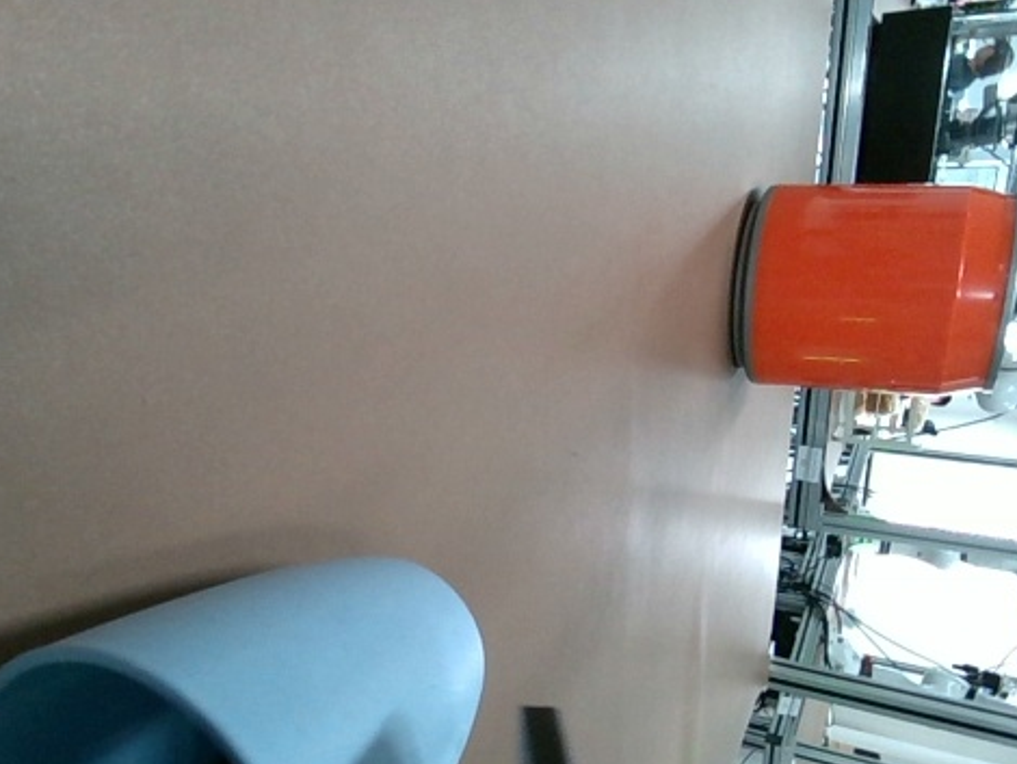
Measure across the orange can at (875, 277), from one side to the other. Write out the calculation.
Real span ≈ 16.7 cm
Edge pixels: (868, 387), (881, 184)
Apparent span = √((881 − 868)² + (387 − 184)²) = 203 px
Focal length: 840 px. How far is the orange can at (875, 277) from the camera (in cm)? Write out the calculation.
Depth = focal length × real span ÷ apparent span = 840 × 16.7 ÷ 203 = 69.1 cm
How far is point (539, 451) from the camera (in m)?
0.382
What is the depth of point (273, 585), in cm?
17.0
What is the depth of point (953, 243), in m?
0.634
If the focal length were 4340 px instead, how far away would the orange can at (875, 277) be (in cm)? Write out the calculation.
Depth = focal length × real span ÷ apparent span = 4340 × 16.7 ÷ 203 = 357.0 cm
